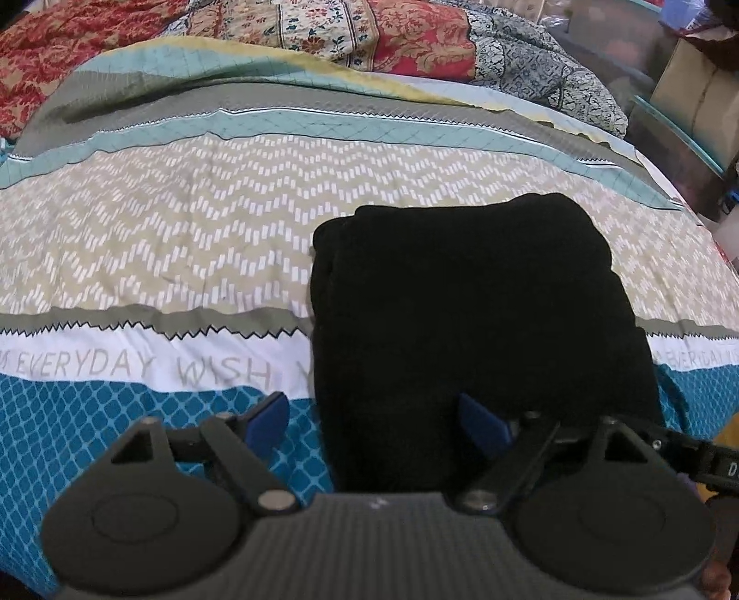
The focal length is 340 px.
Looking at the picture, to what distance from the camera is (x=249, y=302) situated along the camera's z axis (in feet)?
0.715

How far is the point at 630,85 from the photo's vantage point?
0.660 metres

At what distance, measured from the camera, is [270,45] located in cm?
44.0

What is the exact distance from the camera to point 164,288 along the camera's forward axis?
0.686 feet

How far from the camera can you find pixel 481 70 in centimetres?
57.2

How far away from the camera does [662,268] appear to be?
1.084 ft

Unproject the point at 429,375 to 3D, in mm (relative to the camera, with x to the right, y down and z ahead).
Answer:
(21, 24, 141)

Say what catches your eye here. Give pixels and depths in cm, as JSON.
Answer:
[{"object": "patterned bedspread", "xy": [184, 240], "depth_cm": 23.8}, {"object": "floral pillows", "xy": [350, 33], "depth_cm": 46.1}]

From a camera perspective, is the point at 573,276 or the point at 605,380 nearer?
the point at 605,380

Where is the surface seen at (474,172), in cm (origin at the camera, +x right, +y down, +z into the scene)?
(11.5, -17.3, 37.5)

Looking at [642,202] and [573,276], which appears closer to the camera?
[573,276]

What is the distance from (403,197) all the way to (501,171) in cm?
15.7

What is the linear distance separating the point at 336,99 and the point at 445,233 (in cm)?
42.2

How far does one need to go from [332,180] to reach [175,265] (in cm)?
17.7

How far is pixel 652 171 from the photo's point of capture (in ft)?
1.927

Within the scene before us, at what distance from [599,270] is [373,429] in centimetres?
15.6

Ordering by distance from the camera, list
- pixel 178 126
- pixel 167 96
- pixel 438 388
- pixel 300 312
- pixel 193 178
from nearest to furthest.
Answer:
1. pixel 438 388
2. pixel 300 312
3. pixel 193 178
4. pixel 178 126
5. pixel 167 96

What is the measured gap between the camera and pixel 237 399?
177 mm
